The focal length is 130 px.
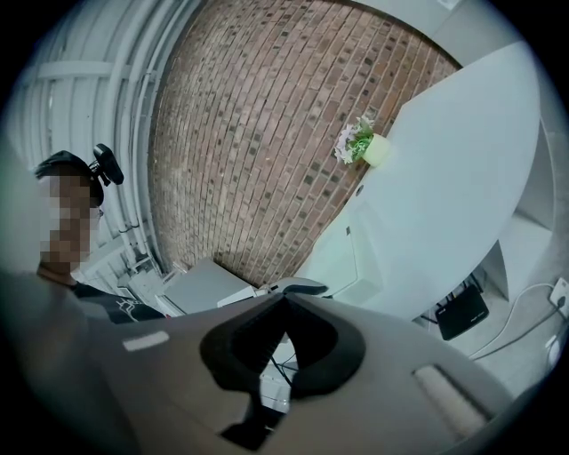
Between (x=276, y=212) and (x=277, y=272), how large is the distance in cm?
49.9

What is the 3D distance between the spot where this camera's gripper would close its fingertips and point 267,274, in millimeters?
1039

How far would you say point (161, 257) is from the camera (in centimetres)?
170.6

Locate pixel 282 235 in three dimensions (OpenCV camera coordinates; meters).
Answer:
(-0.007, 0.051, 0.868)

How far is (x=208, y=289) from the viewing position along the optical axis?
905 millimetres

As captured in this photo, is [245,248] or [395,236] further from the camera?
[245,248]

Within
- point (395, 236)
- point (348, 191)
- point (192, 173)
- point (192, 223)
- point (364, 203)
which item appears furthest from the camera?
point (192, 223)

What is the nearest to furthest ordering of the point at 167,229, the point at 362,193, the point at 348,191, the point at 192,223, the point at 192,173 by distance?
the point at 362,193 → the point at 348,191 → the point at 192,173 → the point at 192,223 → the point at 167,229

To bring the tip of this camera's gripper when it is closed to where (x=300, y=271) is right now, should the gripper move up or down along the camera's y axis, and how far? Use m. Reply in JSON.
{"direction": "down", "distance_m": 0.242}

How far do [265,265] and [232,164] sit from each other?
761 mm

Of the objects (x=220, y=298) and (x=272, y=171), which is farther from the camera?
(x=220, y=298)

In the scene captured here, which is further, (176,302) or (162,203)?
(162,203)

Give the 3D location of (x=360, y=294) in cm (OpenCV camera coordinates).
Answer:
(14.2, 12.5, 21.4)

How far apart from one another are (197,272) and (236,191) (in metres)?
0.74

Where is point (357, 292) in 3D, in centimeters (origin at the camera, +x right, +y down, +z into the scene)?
(13.6, 12.0, 21.3)

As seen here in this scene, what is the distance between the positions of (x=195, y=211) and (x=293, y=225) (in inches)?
33.06

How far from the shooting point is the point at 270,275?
107.3 cm

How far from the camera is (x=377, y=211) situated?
0.34 meters

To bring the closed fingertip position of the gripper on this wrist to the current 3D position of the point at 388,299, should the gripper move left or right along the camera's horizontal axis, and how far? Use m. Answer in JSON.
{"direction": "right", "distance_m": 0.183}

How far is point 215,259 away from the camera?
1.21 meters

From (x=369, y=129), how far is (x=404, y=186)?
12.00 inches

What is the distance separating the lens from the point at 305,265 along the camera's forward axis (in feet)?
2.72

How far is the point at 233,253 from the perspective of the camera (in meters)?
1.09

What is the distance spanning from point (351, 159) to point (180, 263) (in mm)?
2014

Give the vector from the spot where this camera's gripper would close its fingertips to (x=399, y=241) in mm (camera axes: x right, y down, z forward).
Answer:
(235, -25, 109)

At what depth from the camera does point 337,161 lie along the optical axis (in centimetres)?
59.5

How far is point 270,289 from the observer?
0.23 m
